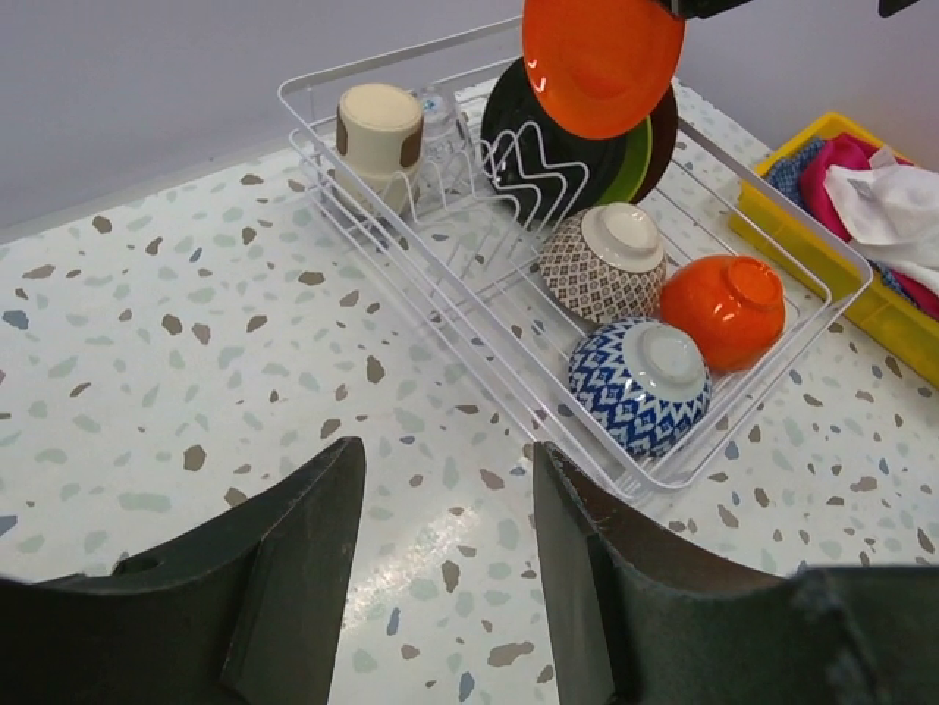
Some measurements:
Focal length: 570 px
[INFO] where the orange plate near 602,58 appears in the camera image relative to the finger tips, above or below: above
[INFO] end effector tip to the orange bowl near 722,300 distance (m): 0.39
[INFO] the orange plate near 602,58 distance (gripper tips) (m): 0.37
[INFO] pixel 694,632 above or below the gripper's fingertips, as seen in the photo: below
